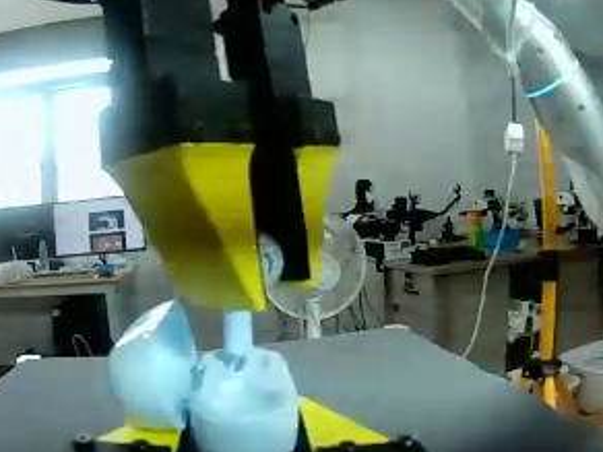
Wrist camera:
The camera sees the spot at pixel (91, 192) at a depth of 267 cm.
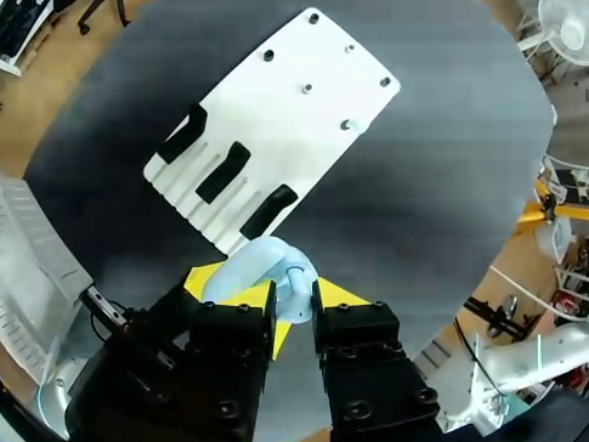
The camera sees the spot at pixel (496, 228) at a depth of 34 cm.
